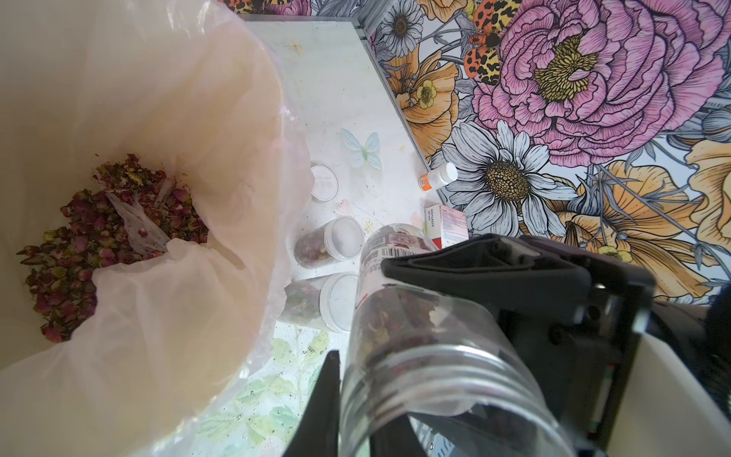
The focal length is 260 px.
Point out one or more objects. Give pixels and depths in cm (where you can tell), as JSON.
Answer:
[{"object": "loose lid", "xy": [323, 183], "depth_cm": 46.7}, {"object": "taller jar", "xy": [399, 317]}]

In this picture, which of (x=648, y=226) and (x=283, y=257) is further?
(x=648, y=226)

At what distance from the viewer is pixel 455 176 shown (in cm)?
58.7

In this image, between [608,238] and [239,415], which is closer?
[239,415]

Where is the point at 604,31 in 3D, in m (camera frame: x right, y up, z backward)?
(0.418, 0.300, -0.434)

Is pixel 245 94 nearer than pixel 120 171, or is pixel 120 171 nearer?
pixel 245 94

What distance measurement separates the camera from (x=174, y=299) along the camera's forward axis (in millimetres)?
114

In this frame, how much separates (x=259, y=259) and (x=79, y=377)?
0.071 meters

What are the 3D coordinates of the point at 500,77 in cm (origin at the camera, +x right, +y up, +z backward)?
(31.1, 29.3, -55.7)

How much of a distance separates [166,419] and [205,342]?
0.085ft

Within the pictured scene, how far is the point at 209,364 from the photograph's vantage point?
0.107m

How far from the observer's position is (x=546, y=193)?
0.588 meters

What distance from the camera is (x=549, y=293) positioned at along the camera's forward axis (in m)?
0.104

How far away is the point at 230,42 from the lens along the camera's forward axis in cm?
15.6

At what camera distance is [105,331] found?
0.328 ft

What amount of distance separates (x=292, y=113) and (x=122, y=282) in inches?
4.68

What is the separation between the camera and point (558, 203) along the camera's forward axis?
580 mm

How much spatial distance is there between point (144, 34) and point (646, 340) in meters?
0.289
